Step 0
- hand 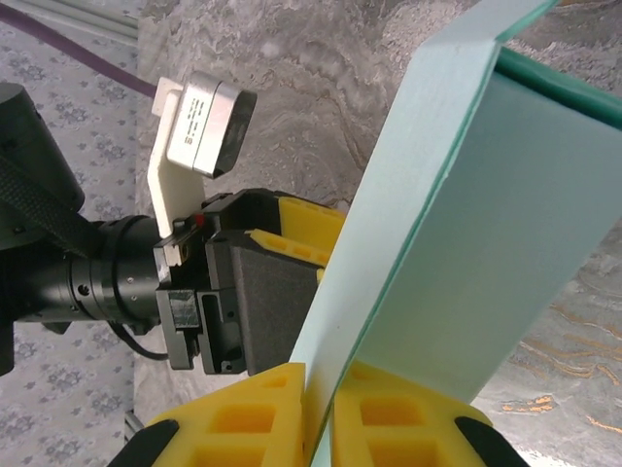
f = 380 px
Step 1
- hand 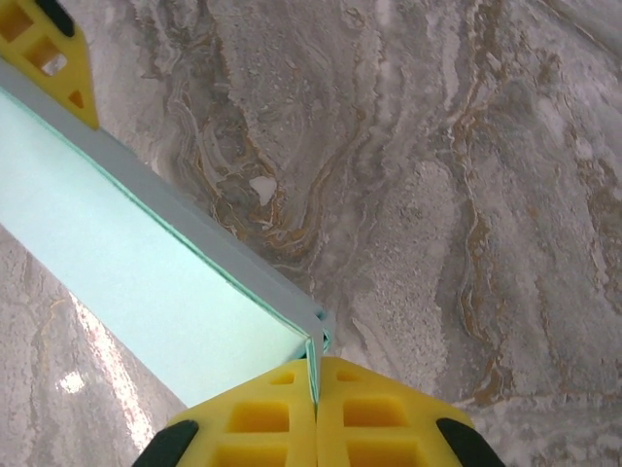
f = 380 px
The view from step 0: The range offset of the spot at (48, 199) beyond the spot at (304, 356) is 0.069 meters.
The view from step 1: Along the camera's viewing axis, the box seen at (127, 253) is 0.107 meters out.
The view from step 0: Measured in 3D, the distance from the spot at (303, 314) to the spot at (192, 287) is 0.050 meters.
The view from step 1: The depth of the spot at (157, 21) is 0.307 meters.
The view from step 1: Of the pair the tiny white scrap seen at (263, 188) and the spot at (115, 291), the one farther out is the tiny white scrap seen at (263, 188).
